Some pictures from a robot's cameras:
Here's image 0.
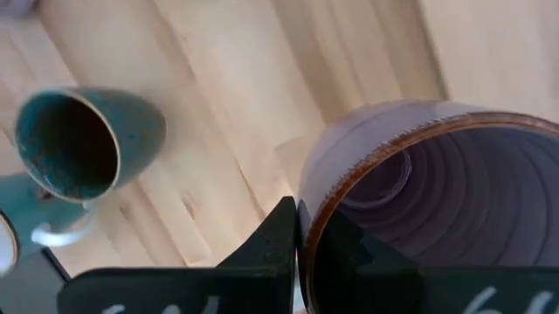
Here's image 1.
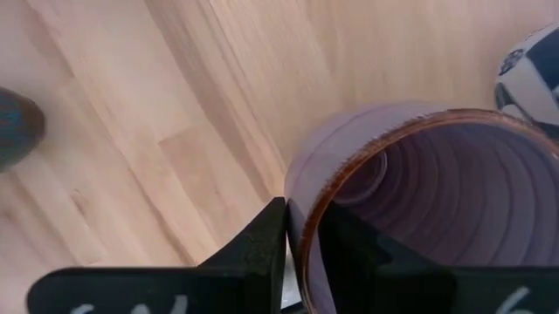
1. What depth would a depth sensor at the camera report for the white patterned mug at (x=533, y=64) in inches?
5.4 inches.
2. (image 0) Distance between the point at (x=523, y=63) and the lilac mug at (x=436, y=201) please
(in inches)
3.4 inches.
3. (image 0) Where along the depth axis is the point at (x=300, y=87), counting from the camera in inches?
12.1 inches.
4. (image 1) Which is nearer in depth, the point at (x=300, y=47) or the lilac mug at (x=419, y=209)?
The lilac mug at (x=419, y=209).
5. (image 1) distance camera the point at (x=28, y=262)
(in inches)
14.8 inches.
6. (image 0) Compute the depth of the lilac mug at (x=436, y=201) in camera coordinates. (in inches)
5.4 inches.
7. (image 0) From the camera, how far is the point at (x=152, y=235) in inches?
15.4 inches.
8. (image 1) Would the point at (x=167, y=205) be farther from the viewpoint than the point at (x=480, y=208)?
Yes.
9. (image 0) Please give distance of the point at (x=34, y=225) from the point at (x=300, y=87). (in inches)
12.2 inches.
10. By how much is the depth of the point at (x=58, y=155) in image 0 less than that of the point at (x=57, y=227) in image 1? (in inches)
3.4 inches.
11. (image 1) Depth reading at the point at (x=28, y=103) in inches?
12.1 inches.
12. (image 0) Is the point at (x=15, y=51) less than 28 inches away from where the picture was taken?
Yes.
